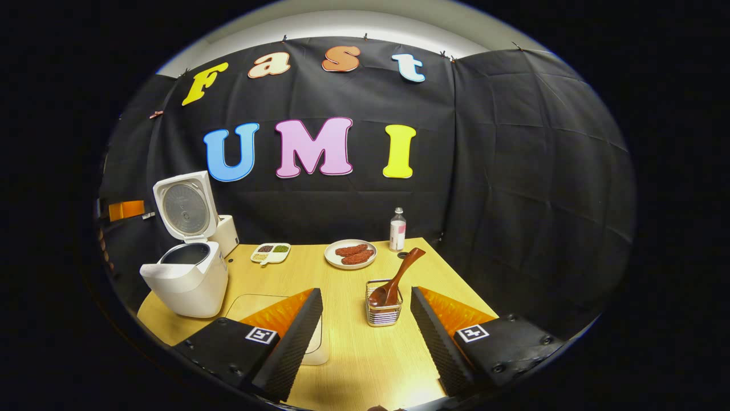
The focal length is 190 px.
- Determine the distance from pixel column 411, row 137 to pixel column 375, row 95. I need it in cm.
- 32 cm.
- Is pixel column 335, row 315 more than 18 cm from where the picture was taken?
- Yes.
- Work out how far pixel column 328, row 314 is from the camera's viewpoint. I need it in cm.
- 39 cm.
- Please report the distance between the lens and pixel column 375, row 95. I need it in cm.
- 75 cm.
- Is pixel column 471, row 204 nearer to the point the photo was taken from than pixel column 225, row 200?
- No.
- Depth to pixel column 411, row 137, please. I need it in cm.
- 86 cm.
